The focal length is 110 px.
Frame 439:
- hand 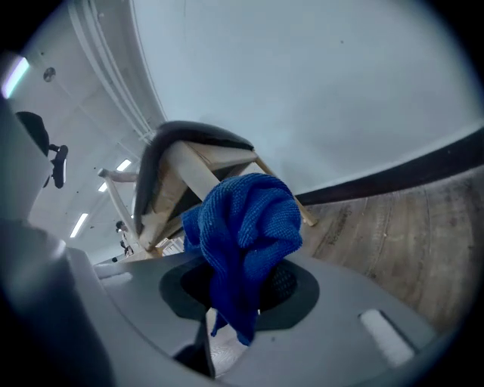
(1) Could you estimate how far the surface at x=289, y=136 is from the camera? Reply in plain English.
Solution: Approximately 38.8 cm.
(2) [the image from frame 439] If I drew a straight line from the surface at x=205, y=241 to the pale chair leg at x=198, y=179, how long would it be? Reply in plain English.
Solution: Somewhere around 7.6 cm.
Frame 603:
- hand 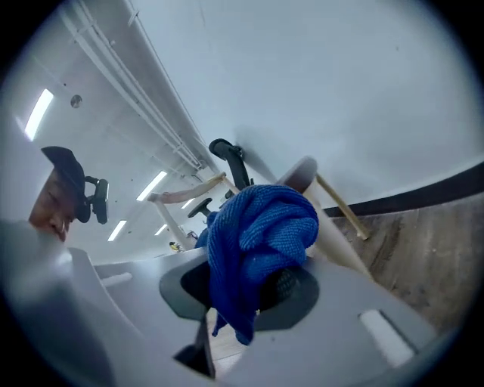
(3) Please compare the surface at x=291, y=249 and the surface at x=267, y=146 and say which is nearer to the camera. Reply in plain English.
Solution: The surface at x=291, y=249 is in front.
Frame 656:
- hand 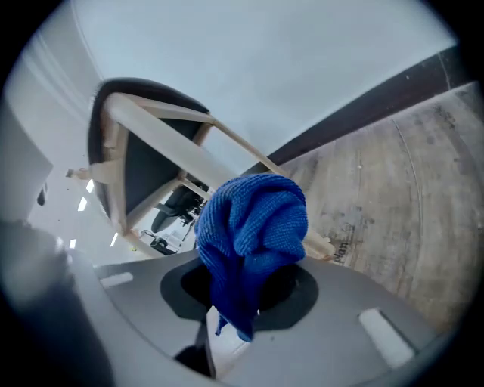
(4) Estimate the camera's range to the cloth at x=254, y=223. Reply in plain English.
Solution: 6.9 cm or so.
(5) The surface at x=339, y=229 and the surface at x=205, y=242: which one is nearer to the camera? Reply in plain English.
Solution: The surface at x=205, y=242 is in front.
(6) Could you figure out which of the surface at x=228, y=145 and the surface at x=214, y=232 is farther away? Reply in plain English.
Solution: The surface at x=228, y=145.
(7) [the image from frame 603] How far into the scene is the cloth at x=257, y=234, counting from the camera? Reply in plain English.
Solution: Estimated at 7.2 cm.
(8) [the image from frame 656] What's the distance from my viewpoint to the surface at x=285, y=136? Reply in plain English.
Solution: That's 42.5 cm.
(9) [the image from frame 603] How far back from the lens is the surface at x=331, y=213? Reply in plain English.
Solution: I'd estimate 63.8 cm.
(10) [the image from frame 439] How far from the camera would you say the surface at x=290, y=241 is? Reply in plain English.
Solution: I'd estimate 6.7 cm.
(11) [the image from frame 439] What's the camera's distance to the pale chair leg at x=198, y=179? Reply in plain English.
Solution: 12.1 cm from the camera.
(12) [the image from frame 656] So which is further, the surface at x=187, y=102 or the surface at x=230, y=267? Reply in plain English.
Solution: The surface at x=187, y=102 is further away.
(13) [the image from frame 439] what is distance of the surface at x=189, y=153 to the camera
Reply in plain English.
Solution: 11.9 cm from the camera.
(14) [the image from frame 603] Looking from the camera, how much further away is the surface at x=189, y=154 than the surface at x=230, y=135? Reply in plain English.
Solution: I'd say 231.1 cm.
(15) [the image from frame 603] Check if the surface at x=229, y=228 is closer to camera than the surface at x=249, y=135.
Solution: Yes
